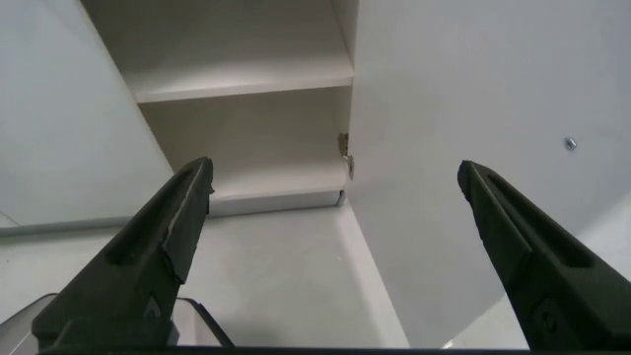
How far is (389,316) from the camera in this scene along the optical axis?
0.649 m

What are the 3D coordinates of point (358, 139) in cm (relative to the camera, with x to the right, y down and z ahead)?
(7.7, -6.5, 58.2)

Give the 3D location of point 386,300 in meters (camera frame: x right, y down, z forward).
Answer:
(0.147, 0.257, 0.667)

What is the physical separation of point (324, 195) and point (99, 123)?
481 mm

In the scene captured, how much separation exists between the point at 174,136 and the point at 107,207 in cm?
22.4

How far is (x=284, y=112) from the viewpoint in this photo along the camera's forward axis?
2.847 feet

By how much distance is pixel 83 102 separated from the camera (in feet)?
1.672

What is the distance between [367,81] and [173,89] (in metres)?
0.310

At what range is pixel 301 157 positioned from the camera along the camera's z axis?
77.8 cm

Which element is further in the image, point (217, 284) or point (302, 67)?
point (217, 284)

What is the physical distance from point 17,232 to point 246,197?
634 millimetres

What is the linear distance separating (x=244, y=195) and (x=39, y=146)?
14.95 inches

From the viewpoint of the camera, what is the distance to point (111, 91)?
49.7cm

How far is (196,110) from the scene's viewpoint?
88.5 cm

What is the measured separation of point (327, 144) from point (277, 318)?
40.7 cm

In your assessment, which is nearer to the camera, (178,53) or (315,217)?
(178,53)

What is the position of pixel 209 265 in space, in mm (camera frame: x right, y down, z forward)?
(-244, 208, 746)

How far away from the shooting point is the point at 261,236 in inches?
30.59

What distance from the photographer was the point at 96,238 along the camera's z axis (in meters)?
0.818

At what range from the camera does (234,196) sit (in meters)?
0.728
